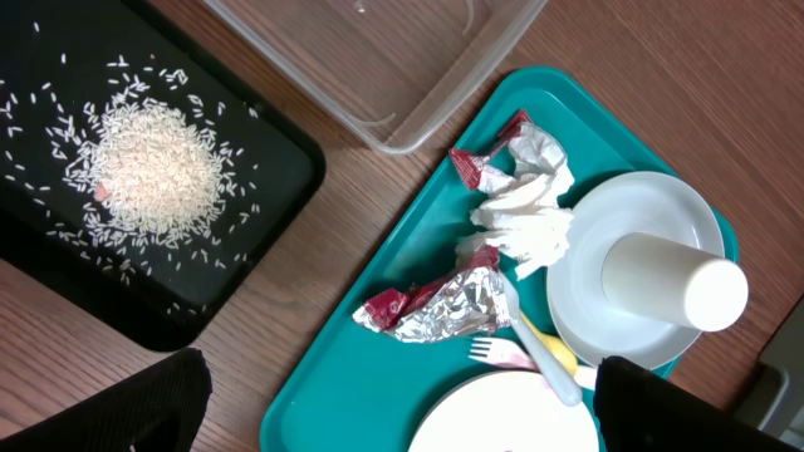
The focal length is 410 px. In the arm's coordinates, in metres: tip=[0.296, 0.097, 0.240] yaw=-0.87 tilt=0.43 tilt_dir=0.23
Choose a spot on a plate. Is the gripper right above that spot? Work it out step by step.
Plate: at (643, 201)
Spot straight below the gripper: (341, 244)
Error right in the picture ≈ 0.278 m
Error up in the picture ≈ 0.038 m
Picture right, in the arm's axes = (cos(yaw), sin(yaw)) = (cos(-0.87), sin(-0.87)) = (0.645, -0.764)
Picture up, in the arm's axes = (-sin(yaw), cos(yaw)) = (0.764, 0.645)
Move = error right × picture right + error up × picture up = 0.278 × (0.645, -0.764) + 0.038 × (0.764, 0.645) = (0.208, -0.188) m
Goal = tip + move = (0.296, 0.097) + (0.208, -0.188) = (0.504, -0.091) m
Length of the move = √(0.208² + (-0.188)²) = 0.280 m
Lined up (within 0.02 m)? 0.280 ≥ 0.02, so no
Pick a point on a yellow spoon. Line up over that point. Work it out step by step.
Yellow spoon: at (554, 344)
Spot straight below the gripper: (341, 244)
Error right in the picture ≈ 0.186 m
Error up in the picture ≈ -0.089 m
Picture right, in the arm's axes = (cos(yaw), sin(yaw)) = (cos(-0.87), sin(-0.87)) = (0.645, -0.764)
Picture up, in the arm's axes = (-sin(yaw), cos(yaw)) = (0.764, 0.645)
Move = error right × picture right + error up × picture up = 0.186 × (0.645, -0.764) + (-0.089) × (0.764, 0.645) = (0.052, -0.200) m
Goal = tip + move = (0.296, 0.097) + (0.052, -0.200) = (0.348, -0.103) m
Length of the move = √(0.052² + (-0.200)²) = 0.207 m
Lined up to begin with (within 0.02 m)? 0.207 ≥ 0.02, so no
